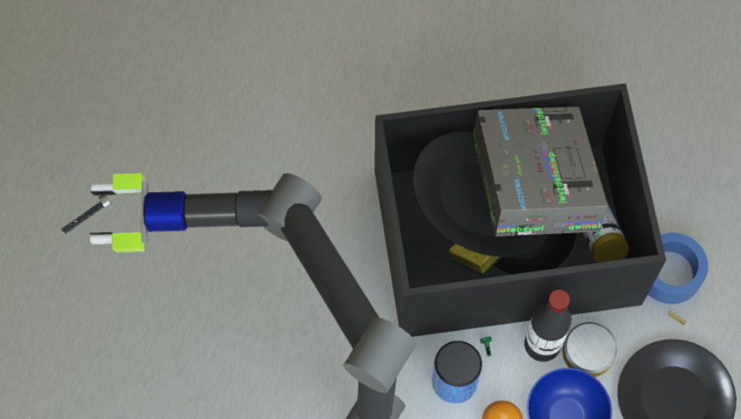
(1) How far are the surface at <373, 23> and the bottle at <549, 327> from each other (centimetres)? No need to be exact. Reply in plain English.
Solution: roughly 68 centimetres
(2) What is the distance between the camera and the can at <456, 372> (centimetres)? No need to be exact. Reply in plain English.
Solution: 236 centimetres.
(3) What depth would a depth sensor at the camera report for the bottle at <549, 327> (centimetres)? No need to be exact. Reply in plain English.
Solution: Depth: 233 centimetres.
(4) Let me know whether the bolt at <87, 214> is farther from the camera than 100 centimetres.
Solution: yep
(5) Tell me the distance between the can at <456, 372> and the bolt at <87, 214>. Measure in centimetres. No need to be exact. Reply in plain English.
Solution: Roughly 62 centimetres.
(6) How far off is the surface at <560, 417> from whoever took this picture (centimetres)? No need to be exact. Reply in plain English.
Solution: It's about 244 centimetres away.
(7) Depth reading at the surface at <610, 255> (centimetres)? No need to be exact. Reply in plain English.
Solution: It's roughly 242 centimetres from the lens.
